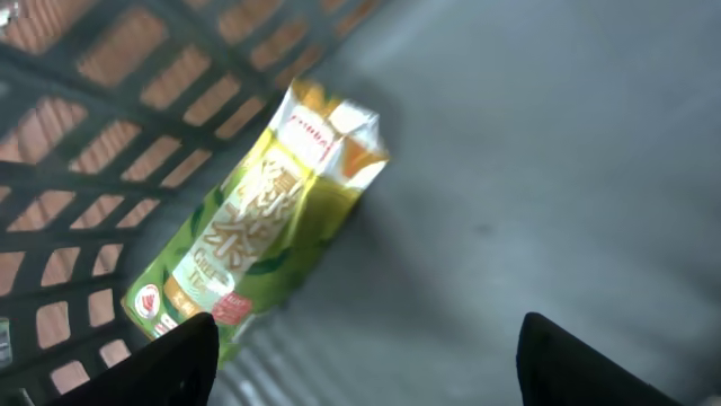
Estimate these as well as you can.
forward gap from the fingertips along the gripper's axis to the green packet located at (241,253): 0.05 m
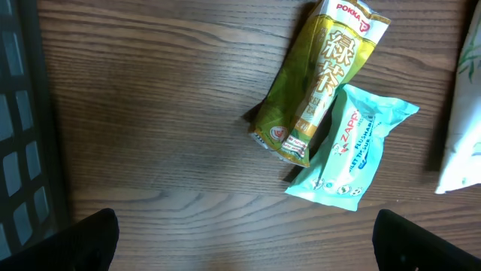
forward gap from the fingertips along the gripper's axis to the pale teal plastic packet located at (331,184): 0.12 m
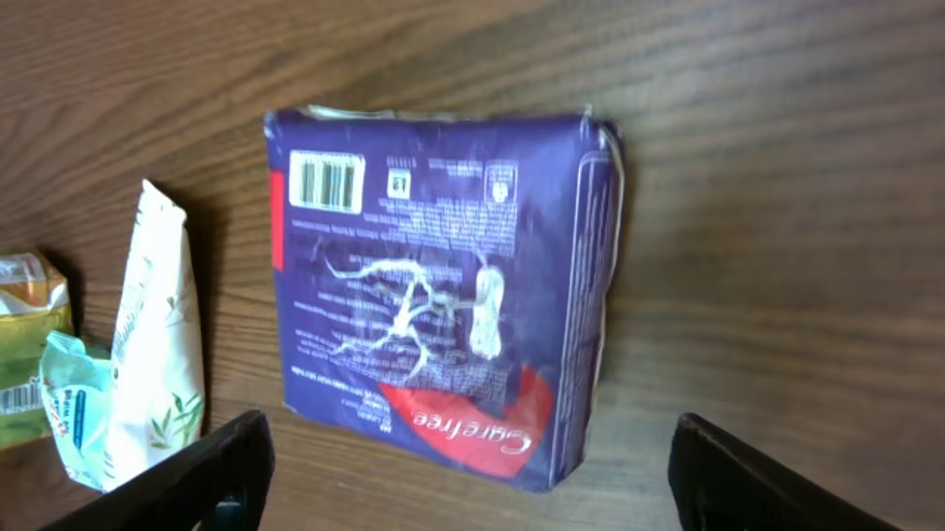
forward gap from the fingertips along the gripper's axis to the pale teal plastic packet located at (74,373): 0.18 m
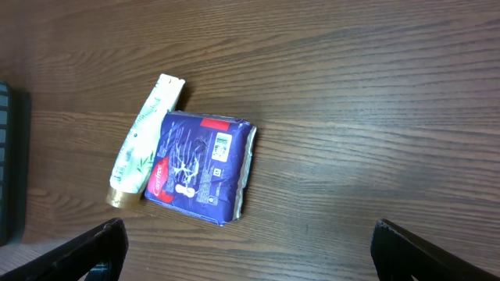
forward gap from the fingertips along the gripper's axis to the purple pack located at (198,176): 0.19 m
